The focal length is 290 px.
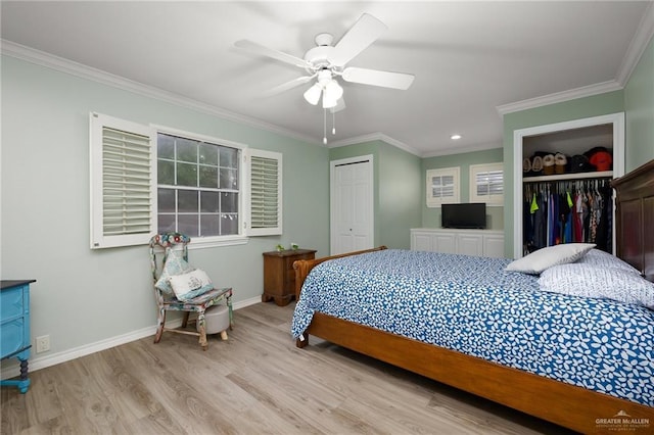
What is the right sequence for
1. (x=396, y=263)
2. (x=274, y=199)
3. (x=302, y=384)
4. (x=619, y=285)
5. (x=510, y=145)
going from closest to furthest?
1. (x=619, y=285)
2. (x=302, y=384)
3. (x=396, y=263)
4. (x=510, y=145)
5. (x=274, y=199)

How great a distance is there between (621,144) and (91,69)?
5074 mm

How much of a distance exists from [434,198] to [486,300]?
457 cm

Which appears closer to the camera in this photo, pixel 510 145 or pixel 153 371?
pixel 153 371

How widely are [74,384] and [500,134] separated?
595 centimetres

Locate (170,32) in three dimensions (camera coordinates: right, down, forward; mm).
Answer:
(-1132, -1338, 2066)

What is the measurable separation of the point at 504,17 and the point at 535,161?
2.50 meters

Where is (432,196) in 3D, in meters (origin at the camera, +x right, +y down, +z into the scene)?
(2.23, -0.44, 6.04)

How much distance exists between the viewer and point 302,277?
2.73 metres

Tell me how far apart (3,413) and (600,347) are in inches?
133

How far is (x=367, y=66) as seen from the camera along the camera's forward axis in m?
2.53

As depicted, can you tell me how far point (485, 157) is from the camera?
543 cm

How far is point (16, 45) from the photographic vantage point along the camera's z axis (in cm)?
219

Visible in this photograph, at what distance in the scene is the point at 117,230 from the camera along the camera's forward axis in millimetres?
2688

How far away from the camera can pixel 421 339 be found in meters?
1.95

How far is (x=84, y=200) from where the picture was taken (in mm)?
2541

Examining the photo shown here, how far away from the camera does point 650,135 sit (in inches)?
85.4

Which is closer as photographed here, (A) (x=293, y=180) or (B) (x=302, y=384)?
(B) (x=302, y=384)

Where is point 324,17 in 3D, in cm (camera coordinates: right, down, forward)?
(-2, -132, 190)

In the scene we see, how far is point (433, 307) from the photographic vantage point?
1905mm

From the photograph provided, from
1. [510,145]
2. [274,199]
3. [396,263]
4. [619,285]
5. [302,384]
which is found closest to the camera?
[619,285]

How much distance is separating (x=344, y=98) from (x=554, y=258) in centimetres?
246

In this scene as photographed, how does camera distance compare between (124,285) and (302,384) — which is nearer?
(302,384)
